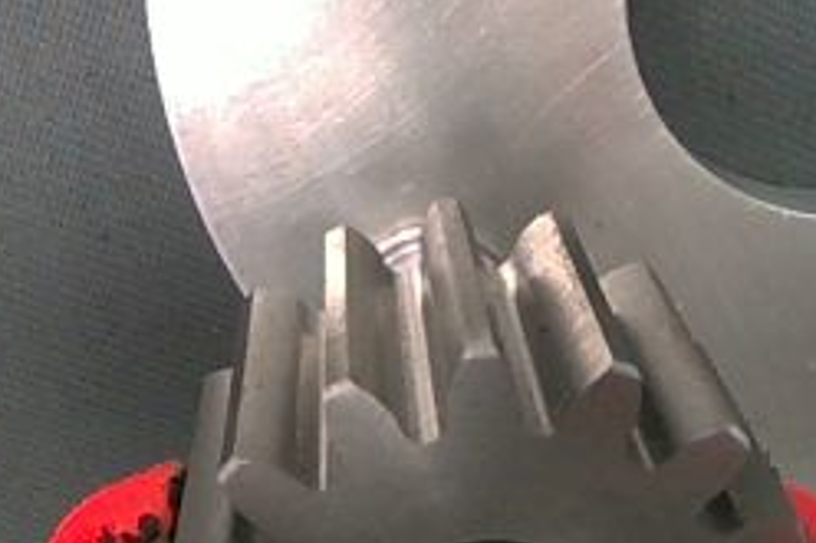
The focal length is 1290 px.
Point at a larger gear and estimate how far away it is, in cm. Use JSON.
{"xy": [488, 511], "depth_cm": 7.9}
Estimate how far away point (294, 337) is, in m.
0.095
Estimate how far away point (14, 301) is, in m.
0.135
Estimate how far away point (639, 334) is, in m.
0.088
